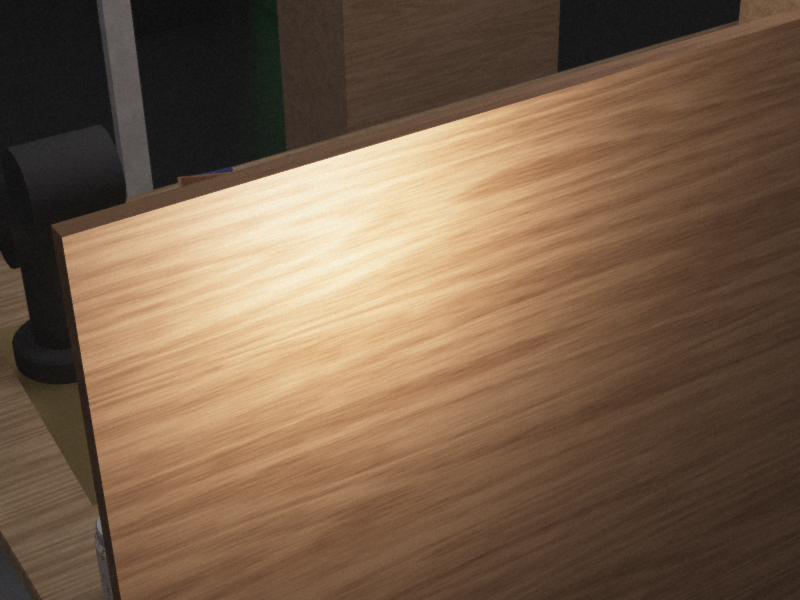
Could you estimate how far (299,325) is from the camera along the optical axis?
43.86 inches

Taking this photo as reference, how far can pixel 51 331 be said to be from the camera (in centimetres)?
180.4

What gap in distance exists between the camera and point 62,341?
181.2 centimetres

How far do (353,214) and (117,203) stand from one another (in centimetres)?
60.5

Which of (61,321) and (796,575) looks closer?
(796,575)

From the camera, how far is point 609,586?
1486mm

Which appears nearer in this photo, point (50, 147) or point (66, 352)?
point (50, 147)

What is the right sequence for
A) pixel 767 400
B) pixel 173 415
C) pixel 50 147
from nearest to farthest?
pixel 173 415, pixel 767 400, pixel 50 147

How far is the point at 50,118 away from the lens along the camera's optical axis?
4.221 metres

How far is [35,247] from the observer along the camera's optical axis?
1.719 m

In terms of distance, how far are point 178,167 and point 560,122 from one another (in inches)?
113.52

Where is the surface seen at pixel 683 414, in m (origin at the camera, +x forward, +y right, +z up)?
(1.423, 0.270, -0.109)

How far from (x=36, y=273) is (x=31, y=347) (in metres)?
0.111

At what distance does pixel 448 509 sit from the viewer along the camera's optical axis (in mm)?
1301

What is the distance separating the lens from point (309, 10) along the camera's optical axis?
3.100 m

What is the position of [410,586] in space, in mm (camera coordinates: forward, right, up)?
(1320, 9, -253)

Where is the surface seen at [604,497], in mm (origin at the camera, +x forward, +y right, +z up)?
(1415, 193, -187)

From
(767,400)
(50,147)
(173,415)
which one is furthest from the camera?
(50,147)

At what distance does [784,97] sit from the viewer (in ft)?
4.243

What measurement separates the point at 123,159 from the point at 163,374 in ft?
7.218

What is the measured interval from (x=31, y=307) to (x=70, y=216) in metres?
0.231

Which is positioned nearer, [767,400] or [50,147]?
[767,400]

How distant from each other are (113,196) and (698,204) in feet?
2.150
